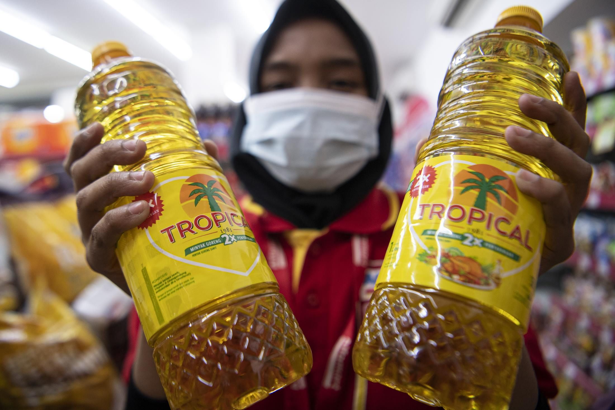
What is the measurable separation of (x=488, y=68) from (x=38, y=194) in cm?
282

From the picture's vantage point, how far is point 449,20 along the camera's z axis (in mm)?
4094

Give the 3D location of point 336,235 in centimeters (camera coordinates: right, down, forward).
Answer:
(10, 10, 118)

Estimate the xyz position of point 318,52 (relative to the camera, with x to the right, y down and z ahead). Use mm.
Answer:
(41, -551, 1257)

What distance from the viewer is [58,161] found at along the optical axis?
3.62 meters

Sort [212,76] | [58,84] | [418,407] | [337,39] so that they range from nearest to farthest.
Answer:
[418,407] → [337,39] → [212,76] → [58,84]

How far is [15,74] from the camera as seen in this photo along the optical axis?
5562 millimetres

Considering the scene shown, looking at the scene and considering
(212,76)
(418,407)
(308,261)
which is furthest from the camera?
(212,76)

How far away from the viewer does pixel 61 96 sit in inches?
331

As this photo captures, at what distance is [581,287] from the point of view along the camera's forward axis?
2303 mm

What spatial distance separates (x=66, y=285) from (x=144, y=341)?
1.57 m

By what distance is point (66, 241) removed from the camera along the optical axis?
2.20 meters

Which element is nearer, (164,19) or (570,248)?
(570,248)

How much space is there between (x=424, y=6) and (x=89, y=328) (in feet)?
20.3

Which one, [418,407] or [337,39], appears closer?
[418,407]

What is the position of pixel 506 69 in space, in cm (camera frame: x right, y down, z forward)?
(42, -29, 73)

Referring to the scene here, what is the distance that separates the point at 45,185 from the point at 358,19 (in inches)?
215

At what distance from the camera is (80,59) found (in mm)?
6691

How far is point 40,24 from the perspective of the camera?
422 centimetres

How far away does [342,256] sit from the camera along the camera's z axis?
112 cm

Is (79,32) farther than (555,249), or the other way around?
(79,32)

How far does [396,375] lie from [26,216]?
96.6 inches

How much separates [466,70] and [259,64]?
86cm
